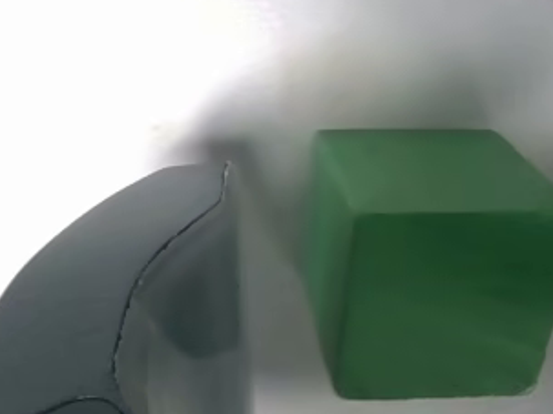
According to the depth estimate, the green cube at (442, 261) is 12.2 centimetres from the camera.
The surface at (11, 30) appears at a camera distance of 13.6 centimetres.
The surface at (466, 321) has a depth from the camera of 12.8 centimetres.
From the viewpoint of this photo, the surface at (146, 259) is 9.2 centimetres away.
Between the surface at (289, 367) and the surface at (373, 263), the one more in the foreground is the surface at (373, 263).
